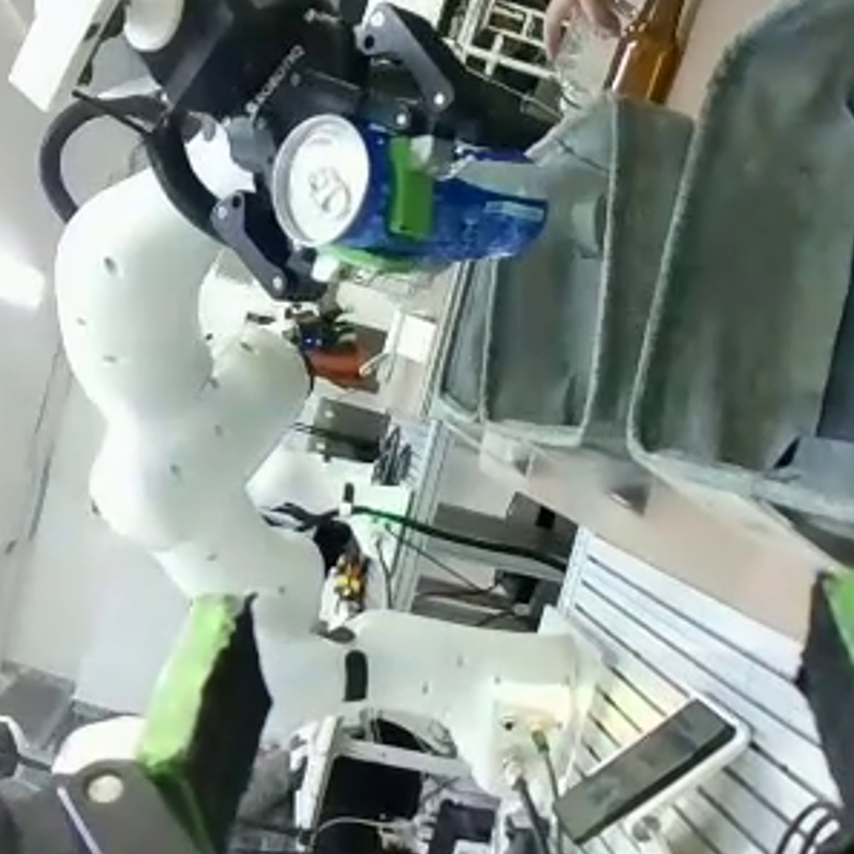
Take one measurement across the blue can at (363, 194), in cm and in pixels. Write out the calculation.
True size ≈ 11.9 cm
Edges: (273, 164), (524, 248)
Size in pixels = √((524 − 273)² + (248 − 164)²) = 265 px
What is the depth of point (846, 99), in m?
0.513
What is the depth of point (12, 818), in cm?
9.0
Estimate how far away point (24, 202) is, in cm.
447.8
